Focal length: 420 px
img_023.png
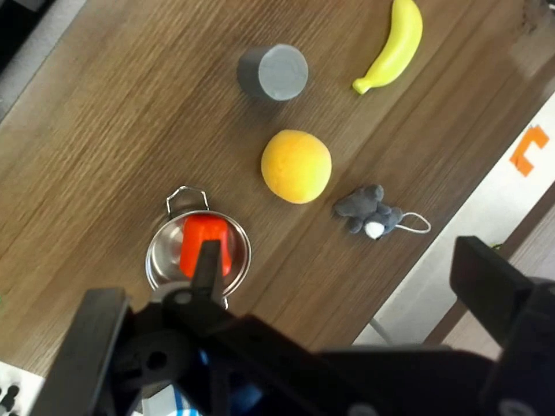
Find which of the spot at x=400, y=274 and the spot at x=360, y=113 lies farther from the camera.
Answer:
the spot at x=400, y=274
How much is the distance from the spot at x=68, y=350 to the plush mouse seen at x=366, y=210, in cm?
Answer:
about 35.6 centimetres
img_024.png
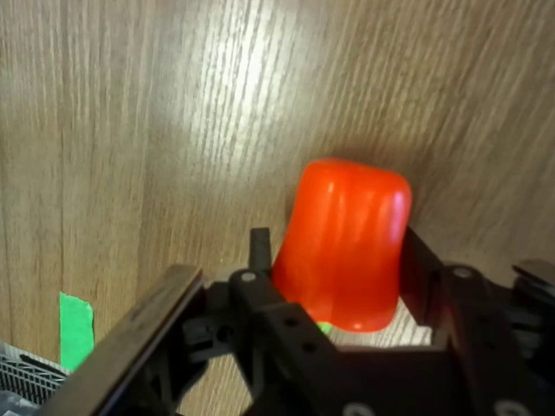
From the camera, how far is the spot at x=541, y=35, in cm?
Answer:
about 14.2 centimetres
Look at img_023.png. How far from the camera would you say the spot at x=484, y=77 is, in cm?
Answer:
about 47.3 centimetres
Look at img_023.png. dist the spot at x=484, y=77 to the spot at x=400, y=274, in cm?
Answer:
about 24.3 centimetres
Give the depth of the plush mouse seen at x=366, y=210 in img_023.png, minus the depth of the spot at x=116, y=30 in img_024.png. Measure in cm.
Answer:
24.6 centimetres
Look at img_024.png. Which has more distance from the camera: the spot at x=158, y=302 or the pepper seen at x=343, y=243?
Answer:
the pepper seen at x=343, y=243
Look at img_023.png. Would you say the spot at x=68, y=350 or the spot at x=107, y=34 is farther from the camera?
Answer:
the spot at x=107, y=34
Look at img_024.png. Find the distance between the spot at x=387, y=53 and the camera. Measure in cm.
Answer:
about 15.5 centimetres
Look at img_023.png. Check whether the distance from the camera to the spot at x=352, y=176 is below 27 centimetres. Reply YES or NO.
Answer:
NO
